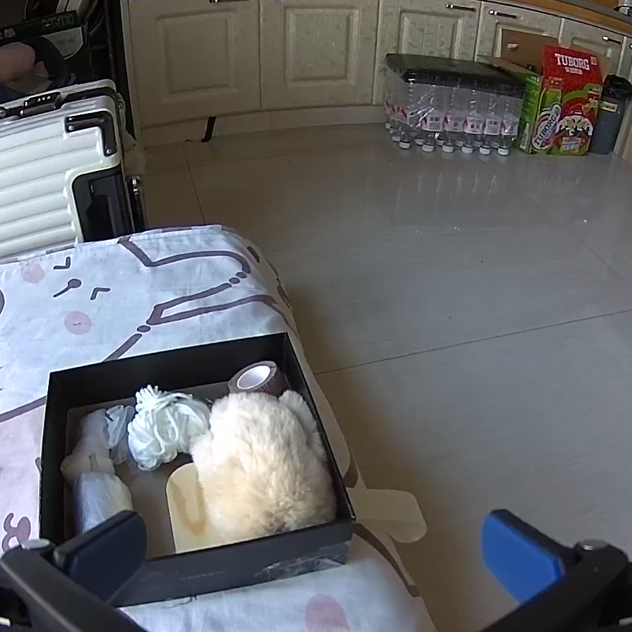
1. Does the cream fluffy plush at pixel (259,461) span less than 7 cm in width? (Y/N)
N
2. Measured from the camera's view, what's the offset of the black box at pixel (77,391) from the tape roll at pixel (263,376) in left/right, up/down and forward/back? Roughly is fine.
Left 15 cm, then down 1 cm, then back 3 cm
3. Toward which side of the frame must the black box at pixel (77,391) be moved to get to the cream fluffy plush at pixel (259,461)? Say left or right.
Right
